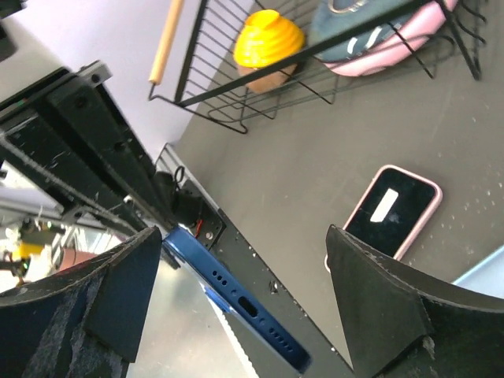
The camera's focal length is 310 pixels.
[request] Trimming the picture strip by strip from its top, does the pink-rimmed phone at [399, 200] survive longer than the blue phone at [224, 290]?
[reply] no
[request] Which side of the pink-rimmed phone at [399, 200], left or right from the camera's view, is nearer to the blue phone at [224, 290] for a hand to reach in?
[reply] left
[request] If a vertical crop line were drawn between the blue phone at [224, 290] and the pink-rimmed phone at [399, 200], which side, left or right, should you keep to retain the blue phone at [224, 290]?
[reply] left
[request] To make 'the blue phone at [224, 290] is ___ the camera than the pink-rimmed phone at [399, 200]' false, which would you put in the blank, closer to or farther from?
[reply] farther from
